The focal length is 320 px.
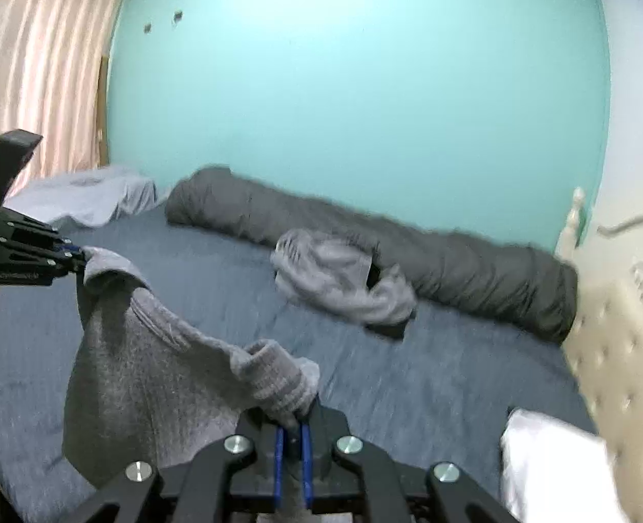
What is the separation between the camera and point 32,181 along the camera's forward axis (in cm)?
112.2

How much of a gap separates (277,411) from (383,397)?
0.59m

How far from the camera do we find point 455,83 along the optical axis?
1.04 meters

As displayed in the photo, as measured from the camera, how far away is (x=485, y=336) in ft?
2.90

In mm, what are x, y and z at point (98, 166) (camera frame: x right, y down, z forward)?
(-1496, -711, 1697)

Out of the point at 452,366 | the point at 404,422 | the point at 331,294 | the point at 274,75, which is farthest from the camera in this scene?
the point at 274,75

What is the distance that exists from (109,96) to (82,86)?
28.0cm

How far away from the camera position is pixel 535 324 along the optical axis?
85.6 centimetres

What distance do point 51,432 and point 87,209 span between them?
113.7cm

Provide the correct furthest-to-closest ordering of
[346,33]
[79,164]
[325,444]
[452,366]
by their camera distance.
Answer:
1. [79,164]
2. [346,33]
3. [452,366]
4. [325,444]

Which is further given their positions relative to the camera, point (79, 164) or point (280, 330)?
point (79, 164)

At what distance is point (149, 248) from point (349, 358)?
2.721ft

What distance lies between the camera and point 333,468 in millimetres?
73

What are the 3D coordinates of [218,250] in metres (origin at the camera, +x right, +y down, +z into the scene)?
(-0.376, -0.044, 1.119)

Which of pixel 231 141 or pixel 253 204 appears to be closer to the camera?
pixel 253 204

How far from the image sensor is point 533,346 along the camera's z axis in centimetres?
83.0

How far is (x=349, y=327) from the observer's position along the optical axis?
83.7cm

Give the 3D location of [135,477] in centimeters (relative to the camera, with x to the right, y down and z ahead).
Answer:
(-4.6, 5.3, 5.4)

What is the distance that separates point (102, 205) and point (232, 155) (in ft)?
2.25

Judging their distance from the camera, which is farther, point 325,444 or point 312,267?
point 312,267

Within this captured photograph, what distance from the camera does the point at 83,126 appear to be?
1.48 m

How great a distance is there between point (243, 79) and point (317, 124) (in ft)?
1.50

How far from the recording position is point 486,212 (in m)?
1.15
